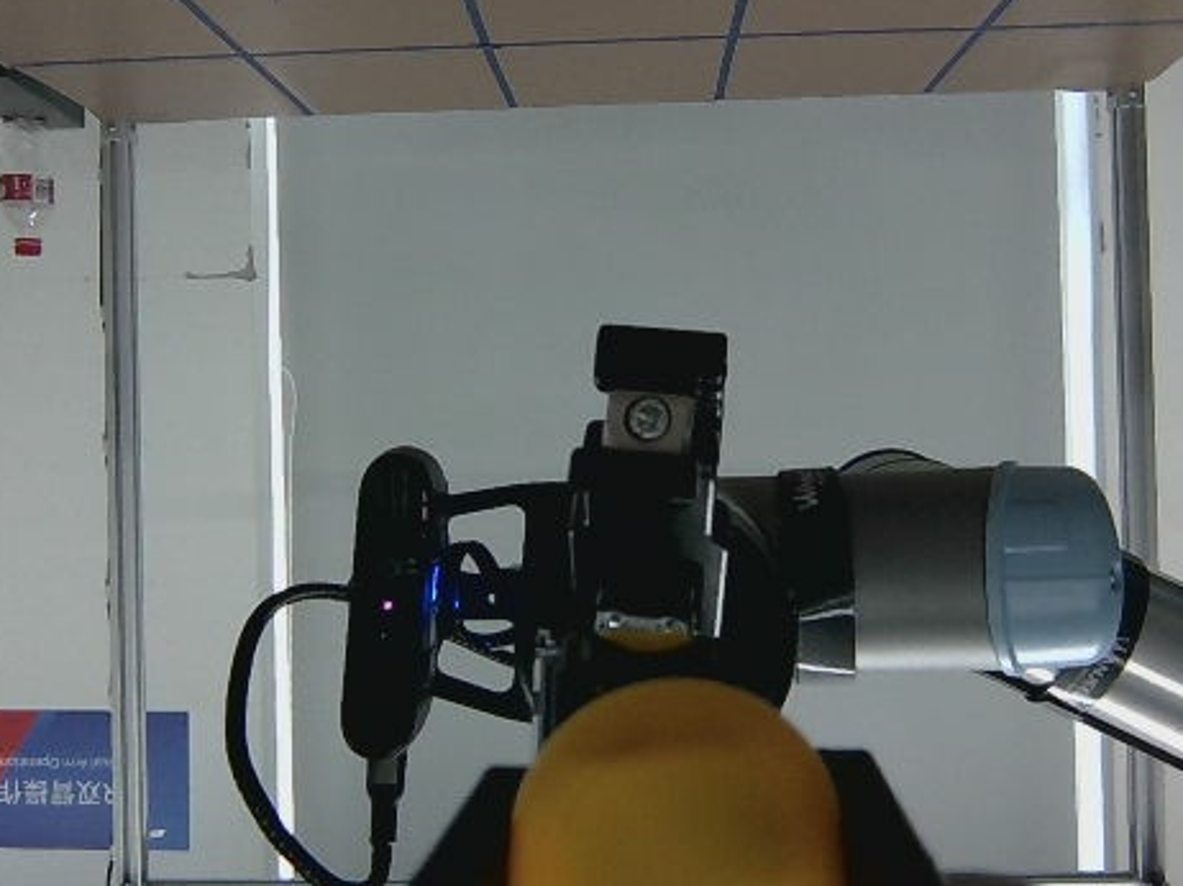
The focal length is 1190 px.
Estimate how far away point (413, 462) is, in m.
0.351
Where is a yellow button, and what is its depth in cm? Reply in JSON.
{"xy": [674, 856], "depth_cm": 12.9}
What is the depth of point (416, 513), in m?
0.342
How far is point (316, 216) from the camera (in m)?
2.551
